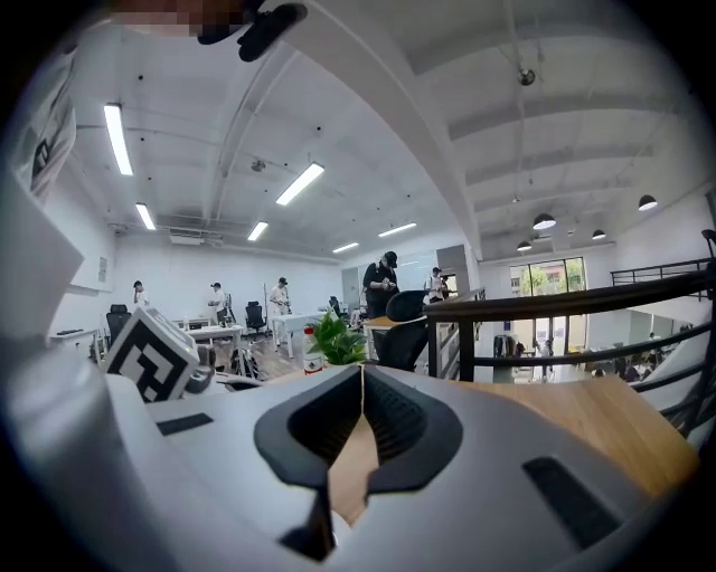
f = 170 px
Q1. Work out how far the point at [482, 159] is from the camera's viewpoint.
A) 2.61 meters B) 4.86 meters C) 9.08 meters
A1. A

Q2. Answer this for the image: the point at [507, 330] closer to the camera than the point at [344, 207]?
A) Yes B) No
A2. B

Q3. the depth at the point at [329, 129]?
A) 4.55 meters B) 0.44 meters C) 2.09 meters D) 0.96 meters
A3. C

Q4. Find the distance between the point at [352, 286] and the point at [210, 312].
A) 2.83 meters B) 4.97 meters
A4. B

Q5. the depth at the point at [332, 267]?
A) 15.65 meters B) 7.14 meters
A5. B

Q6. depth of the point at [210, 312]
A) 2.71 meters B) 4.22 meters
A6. B

